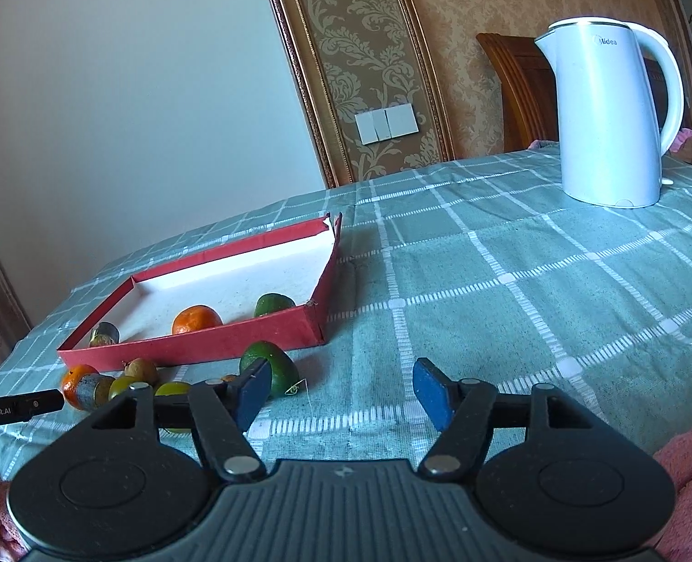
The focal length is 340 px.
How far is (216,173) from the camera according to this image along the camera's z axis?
895 mm

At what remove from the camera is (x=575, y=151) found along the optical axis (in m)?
0.328

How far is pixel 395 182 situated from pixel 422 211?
206mm

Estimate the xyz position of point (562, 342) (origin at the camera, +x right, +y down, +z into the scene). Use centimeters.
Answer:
(13.1, 3.7, 17.5)

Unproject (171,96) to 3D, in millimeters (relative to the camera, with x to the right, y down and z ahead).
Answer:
(-496, -528, 779)

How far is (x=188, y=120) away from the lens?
818 millimetres

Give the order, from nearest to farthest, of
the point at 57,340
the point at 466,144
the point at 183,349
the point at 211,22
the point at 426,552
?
1. the point at 426,552
2. the point at 183,349
3. the point at 57,340
4. the point at 211,22
5. the point at 466,144

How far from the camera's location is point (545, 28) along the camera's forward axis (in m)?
0.902

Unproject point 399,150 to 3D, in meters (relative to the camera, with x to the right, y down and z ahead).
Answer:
(0.154, -0.374, 0.926)

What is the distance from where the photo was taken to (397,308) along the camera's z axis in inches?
10.14

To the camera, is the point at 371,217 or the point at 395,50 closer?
the point at 371,217

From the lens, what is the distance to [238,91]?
2.663ft

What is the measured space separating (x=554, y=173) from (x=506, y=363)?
436 mm

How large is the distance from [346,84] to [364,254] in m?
0.684

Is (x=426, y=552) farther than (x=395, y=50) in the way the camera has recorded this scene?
No

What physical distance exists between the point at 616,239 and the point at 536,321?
159 mm

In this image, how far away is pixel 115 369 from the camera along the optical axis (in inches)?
10.74

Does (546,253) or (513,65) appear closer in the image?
(546,253)

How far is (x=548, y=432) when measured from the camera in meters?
0.060

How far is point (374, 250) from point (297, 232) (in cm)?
9.9

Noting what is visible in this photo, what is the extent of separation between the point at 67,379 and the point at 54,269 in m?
1.009

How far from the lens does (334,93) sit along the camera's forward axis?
82.4 centimetres

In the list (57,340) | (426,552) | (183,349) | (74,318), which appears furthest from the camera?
(74,318)
